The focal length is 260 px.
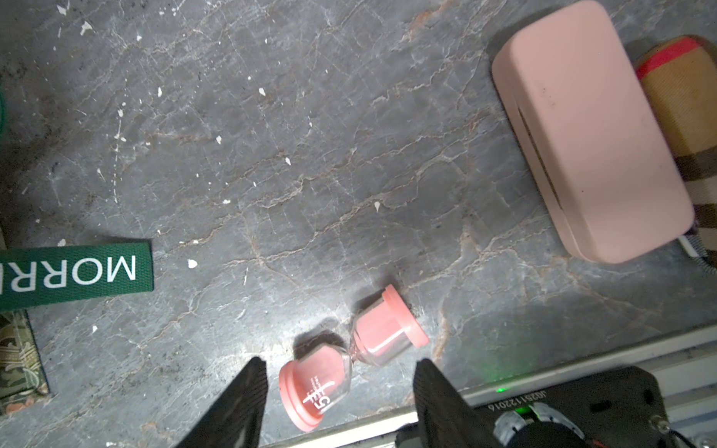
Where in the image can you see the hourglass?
[353,352]

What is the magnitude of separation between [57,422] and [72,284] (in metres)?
0.125

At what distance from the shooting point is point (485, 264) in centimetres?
21.2

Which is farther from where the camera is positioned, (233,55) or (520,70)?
(233,55)

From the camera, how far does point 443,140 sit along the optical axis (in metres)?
0.210

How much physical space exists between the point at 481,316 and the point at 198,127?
0.270 meters

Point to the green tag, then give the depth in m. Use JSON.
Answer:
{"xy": [67, 274], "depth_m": 0.176}

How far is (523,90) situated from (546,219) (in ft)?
0.311

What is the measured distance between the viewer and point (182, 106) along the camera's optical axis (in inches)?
8.01

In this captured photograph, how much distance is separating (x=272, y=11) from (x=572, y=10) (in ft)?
0.710

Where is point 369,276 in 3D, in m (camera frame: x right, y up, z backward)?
(0.008, -0.039, -0.210)

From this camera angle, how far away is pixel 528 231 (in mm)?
213

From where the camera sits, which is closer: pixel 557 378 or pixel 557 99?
pixel 557 99

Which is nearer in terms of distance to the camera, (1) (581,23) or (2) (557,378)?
(1) (581,23)

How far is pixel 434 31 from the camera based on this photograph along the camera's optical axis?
20.8 centimetres

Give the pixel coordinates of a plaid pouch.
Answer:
[691, 111]

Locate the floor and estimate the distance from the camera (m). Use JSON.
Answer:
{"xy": [307, 149], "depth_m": 0.207}

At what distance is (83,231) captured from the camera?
0.665ft

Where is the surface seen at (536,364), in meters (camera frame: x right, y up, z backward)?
(0.142, -0.105, -0.215)

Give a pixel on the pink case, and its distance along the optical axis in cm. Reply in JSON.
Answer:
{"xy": [588, 127], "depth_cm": 18.1}

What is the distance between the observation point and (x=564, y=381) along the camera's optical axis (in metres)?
0.215

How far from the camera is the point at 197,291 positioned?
20.6 centimetres
